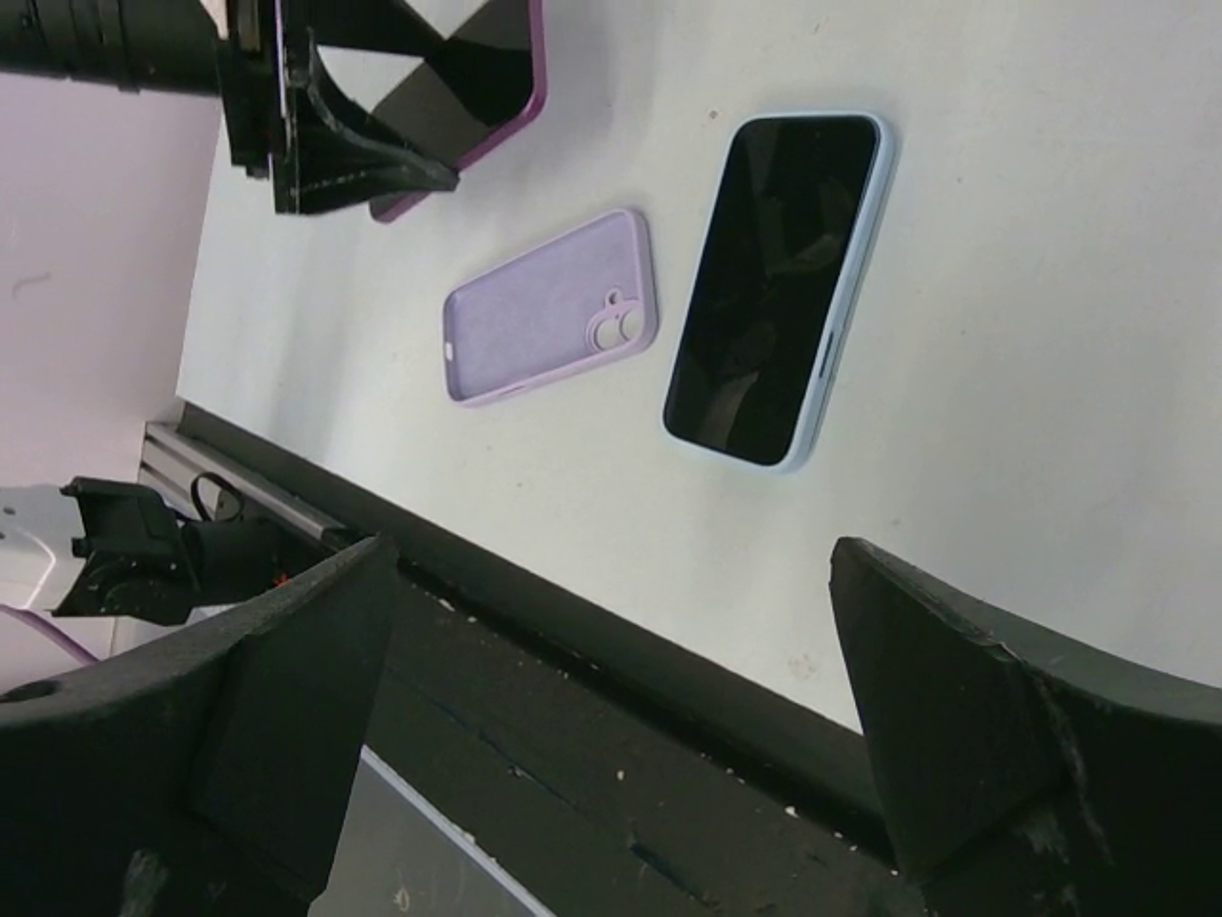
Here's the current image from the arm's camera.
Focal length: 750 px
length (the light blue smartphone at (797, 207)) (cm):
14.7
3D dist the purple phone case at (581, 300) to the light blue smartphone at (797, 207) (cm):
13.0
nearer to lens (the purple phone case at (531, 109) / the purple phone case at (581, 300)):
purple phone case at (531, 109)
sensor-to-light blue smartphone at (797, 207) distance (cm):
30.8
